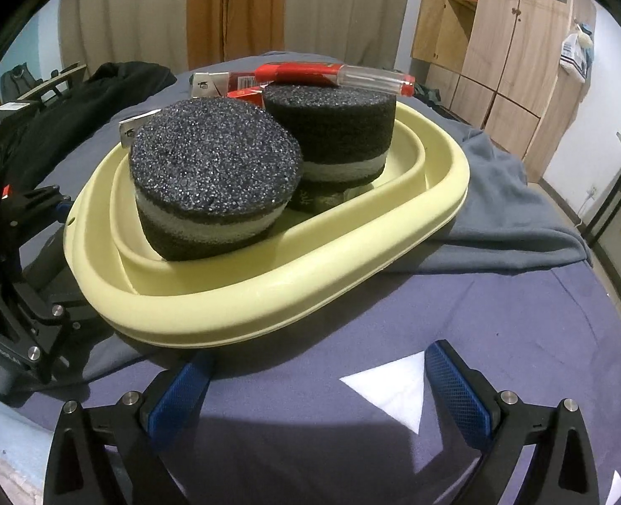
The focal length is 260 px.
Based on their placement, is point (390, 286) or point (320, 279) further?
point (390, 286)

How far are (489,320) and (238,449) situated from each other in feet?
0.46

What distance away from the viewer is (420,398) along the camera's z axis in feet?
0.30

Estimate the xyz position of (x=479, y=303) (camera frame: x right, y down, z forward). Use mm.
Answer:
(95, 27, 122)

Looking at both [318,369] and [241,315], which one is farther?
[318,369]

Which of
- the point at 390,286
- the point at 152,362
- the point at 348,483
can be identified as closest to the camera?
the point at 348,483

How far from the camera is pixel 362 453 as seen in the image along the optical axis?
0.08 meters

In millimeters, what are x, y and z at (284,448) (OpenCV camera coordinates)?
(-11, 76, 80)

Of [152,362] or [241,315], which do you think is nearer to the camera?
[241,315]

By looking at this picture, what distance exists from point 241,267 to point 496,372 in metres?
0.13

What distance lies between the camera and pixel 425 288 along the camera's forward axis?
12.8cm

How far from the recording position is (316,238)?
3.88 inches

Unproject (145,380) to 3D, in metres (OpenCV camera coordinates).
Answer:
(-0.076, 0.057, 0.090)

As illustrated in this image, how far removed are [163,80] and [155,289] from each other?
538 mm

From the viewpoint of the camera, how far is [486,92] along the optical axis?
1115 millimetres

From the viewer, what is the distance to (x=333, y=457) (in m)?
0.08

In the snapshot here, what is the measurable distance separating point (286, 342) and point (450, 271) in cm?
9.9

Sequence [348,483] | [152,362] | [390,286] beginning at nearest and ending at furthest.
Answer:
[348,483] < [152,362] < [390,286]

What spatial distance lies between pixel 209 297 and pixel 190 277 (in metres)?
0.02

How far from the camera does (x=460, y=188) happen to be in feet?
0.37

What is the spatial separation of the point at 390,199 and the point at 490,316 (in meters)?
0.09

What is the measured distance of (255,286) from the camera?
74 mm

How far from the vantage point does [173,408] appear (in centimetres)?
6.9
